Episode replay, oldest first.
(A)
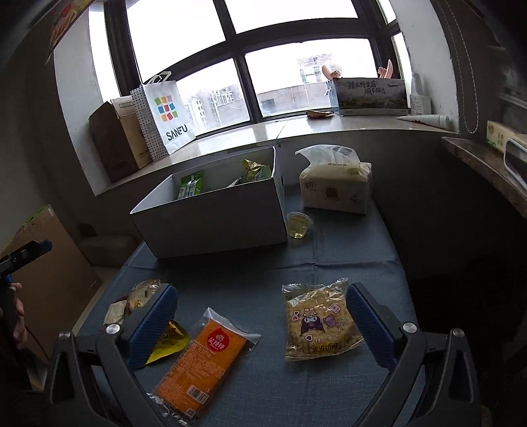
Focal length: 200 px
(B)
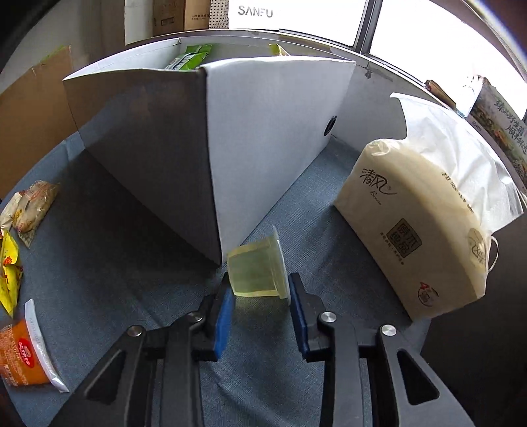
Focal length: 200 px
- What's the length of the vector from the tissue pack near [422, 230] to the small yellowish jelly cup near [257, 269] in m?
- Approx. 0.108 metres
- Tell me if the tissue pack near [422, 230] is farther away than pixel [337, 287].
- No
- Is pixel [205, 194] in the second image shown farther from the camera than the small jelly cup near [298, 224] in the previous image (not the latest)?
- No
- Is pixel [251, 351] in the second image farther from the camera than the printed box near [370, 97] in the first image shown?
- No
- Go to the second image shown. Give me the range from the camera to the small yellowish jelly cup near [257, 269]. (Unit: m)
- Approx. 0.102 metres
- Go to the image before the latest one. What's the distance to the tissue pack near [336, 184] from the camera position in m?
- Approx. 0.346 metres
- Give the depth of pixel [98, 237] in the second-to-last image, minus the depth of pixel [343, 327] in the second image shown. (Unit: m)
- 0.868 metres
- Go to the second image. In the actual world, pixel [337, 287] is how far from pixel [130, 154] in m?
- Approx. 0.165 metres
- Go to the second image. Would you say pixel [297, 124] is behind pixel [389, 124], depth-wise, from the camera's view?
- No
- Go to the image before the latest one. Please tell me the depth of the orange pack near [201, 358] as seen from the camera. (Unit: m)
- Approx. 0.188 metres
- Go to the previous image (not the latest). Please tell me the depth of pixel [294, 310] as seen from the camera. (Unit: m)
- Approx. 0.212 metres
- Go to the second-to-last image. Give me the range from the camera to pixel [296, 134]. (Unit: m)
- Approx. 0.472 metres
